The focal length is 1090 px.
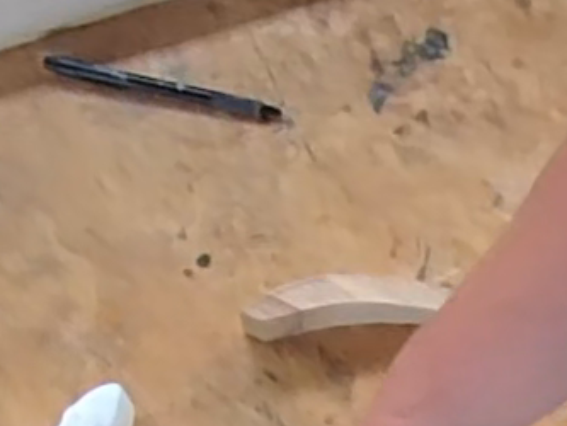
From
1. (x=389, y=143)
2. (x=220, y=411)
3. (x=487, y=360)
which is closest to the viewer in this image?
(x=487, y=360)

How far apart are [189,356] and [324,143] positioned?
0.147 metres

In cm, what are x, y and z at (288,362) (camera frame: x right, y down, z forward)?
(0.3, 8.0, 58.3)

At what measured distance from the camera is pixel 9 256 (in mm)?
608

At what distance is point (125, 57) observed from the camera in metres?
0.664

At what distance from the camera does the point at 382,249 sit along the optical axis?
60.8 cm

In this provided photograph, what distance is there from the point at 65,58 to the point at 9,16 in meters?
0.039

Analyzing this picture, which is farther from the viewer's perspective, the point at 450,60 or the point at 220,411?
the point at 450,60

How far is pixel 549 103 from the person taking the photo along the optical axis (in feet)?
2.092

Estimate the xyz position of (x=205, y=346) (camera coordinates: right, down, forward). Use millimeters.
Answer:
(-42, 72, 584)

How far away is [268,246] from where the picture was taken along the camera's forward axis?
60.9 cm

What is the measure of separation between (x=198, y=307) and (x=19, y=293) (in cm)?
9.8

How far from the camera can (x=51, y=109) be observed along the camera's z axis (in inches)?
25.37

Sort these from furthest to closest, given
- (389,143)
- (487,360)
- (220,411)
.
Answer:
(389,143)
(220,411)
(487,360)

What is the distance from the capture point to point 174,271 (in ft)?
1.980

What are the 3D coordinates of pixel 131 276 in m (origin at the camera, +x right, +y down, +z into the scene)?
(-0.083, 0.035, 0.602)

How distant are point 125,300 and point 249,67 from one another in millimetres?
160

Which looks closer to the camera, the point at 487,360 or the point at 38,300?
the point at 487,360

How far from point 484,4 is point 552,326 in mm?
320

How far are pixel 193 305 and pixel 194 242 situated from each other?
0.125 feet

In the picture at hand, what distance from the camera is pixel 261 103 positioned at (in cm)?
64.2

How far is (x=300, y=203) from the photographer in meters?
0.621

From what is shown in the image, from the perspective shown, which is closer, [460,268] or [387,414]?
[387,414]
